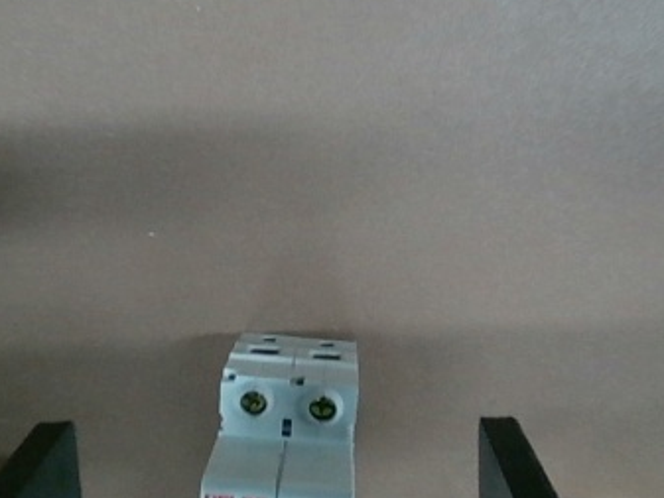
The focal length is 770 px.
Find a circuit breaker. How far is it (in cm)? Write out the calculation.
Position in the image: (286, 485)
Endpoints: (202, 481), (353, 486)
Size in pixels = sqrt((353 - 202)**2 + (486 - 481)**2) = 151 px
Actual size ~ 3.6 cm
Depth = focal length * actual size / size in pixels = 770 * 3.6 / 151 = 18.4 cm
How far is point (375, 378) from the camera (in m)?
0.24
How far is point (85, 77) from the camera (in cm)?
23.6
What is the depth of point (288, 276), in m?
0.24
